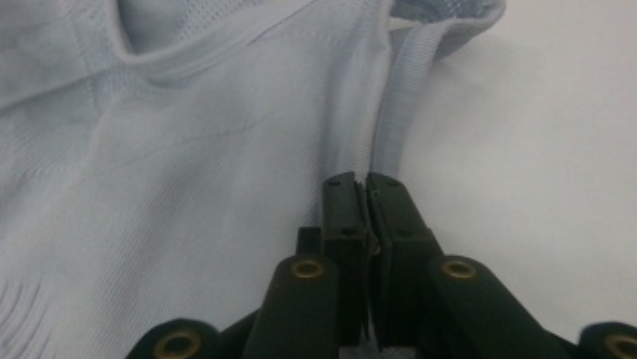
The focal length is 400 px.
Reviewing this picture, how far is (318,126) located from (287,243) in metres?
0.050

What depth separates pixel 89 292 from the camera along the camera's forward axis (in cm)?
14.3

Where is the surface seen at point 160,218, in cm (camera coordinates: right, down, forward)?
(-6.4, 1.6, 16.1)

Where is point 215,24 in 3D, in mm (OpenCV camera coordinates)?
(-50, -74, 190)

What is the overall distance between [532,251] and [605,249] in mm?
33

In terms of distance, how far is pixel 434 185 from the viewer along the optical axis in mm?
181

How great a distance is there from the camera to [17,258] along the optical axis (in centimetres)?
15.9

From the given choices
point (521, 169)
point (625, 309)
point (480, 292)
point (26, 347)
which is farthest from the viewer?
point (521, 169)

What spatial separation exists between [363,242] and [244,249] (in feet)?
0.267

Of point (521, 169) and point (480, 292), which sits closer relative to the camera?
point (480, 292)

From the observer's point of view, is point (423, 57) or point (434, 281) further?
point (423, 57)

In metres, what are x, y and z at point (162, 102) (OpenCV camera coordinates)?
(-0.073, -0.036, 0.186)

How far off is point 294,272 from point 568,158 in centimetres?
17.4

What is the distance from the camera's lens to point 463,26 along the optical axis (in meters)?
0.162

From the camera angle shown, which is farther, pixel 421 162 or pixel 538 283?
pixel 421 162

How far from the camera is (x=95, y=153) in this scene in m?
0.176

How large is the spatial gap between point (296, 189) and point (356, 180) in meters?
0.030

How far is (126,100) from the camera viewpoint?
0.189 m

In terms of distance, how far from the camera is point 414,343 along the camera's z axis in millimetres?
82

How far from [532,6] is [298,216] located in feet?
0.659

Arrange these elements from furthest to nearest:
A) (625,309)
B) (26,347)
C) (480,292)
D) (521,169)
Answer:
(521,169)
(625,309)
(26,347)
(480,292)

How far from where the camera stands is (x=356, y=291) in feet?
0.268

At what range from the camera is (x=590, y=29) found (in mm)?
231
